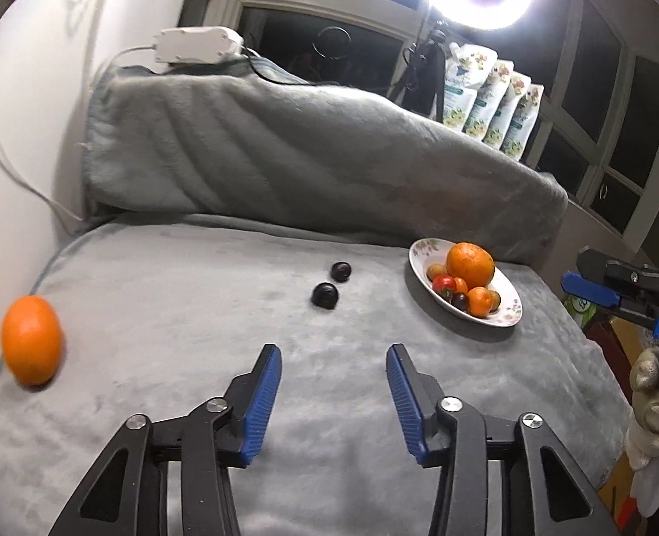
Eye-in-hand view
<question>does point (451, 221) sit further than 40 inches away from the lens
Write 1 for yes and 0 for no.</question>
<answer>0</answer>
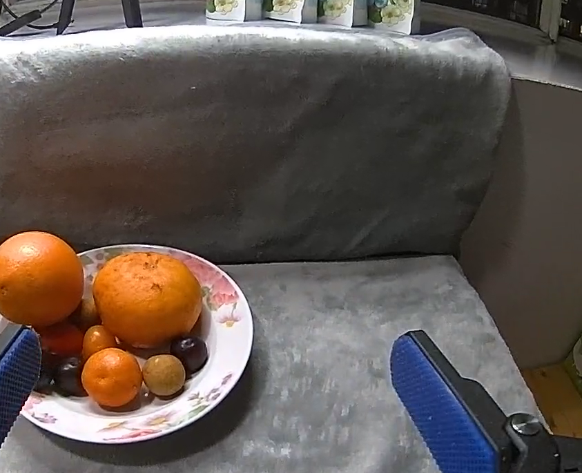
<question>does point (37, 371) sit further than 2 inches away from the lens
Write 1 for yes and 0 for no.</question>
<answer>1</answer>
